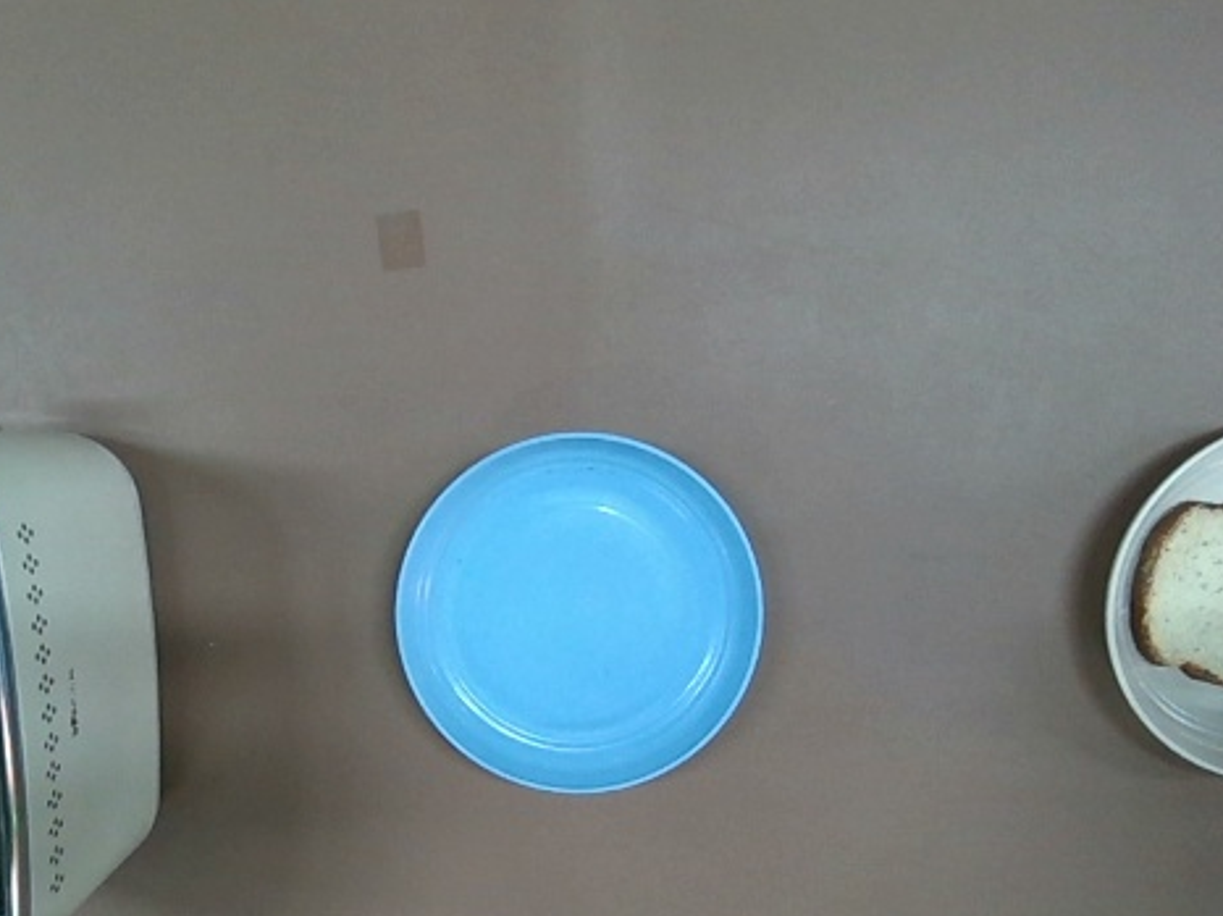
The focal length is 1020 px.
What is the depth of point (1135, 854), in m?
0.580
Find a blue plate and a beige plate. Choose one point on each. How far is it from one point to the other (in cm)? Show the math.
Blue plate: at (578, 612), depth ≈ 56.7 cm
Beige plate: at (1203, 728), depth ≈ 55.7 cm
Gap in the image plane ≈ 35.1 cm
Depth gap = 56.7 - 55.7 = 1.0 cm
Total distance = sqrt(gap in the image plane^2 + depth gap^2) = sqrt(35.1^2 + 1.0^2) = 35.1 cm
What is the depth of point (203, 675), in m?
0.592
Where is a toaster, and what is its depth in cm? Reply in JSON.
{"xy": [24, 660], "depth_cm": 42.6}
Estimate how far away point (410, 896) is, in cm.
60.6
